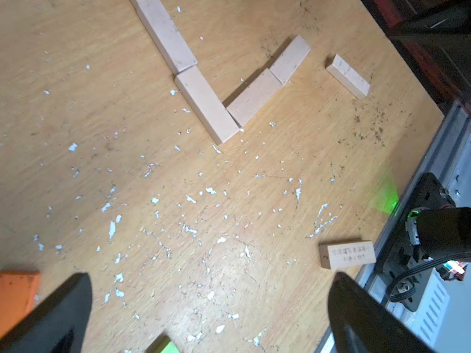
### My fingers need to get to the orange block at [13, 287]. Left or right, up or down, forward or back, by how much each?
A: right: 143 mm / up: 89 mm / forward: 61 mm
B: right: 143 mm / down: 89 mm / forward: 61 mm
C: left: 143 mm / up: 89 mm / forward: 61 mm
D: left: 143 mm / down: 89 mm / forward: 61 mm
D

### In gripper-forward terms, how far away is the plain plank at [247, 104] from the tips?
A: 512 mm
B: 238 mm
B

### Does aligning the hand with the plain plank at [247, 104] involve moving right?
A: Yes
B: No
A

